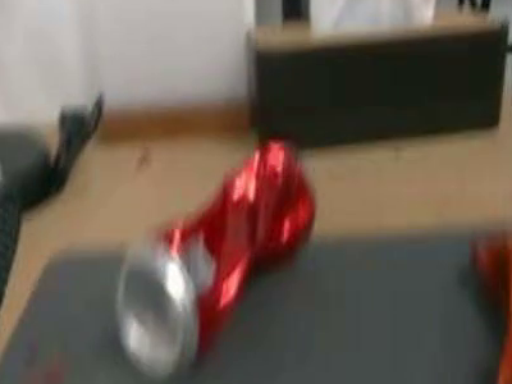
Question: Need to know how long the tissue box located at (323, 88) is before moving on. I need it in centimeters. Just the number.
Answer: 23.4

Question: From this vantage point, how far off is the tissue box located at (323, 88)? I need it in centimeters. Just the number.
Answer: 56.4

